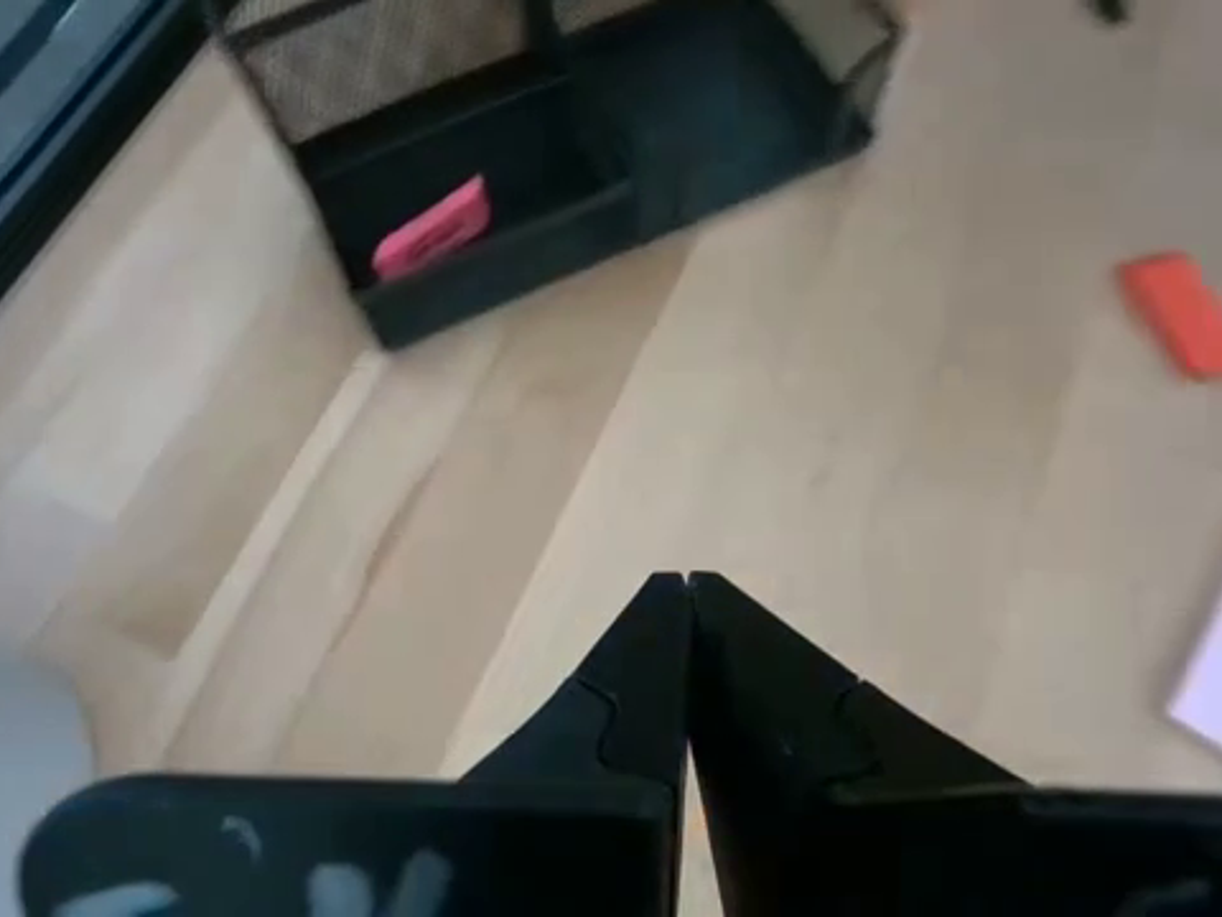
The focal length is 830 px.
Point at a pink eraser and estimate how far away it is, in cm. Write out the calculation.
Pixel: (428, 225)
Edges: (378, 273), (487, 198)
Apparent span = √((487 − 378)² + (273 − 198)²) = 132 px
Physical span ≈ 4.8 cm
Depth = focal length × physical span ÷ apparent span = 830 × 4.8 ÷ 132 = 30.2 cm
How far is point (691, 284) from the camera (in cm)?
30.1
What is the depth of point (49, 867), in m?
0.037
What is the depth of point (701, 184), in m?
0.311
